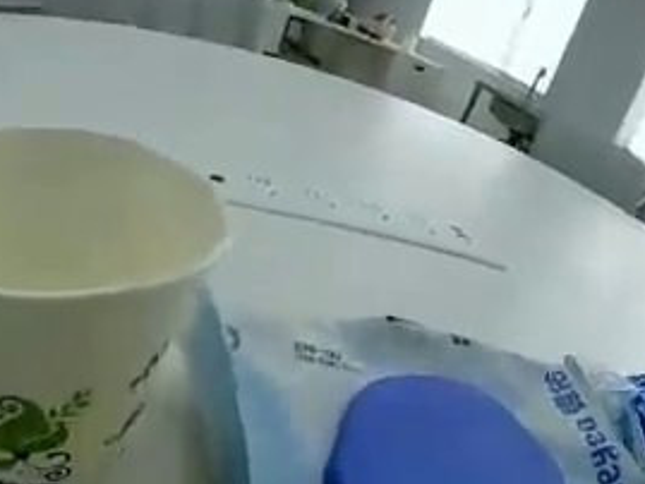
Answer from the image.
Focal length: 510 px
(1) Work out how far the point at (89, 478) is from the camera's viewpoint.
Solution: 102 mm or so.
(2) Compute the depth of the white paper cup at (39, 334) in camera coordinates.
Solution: Looks like 66 mm.
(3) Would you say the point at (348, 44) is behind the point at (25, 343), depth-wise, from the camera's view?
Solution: yes
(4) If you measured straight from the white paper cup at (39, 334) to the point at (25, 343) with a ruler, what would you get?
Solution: Somewhere around 3 mm.
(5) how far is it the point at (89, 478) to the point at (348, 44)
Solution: That's roughly 3866 mm.
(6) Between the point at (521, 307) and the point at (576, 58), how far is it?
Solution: ~2976 mm
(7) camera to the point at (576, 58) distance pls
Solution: 2657 mm.
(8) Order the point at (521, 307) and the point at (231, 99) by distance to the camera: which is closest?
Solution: The point at (521, 307) is closer.
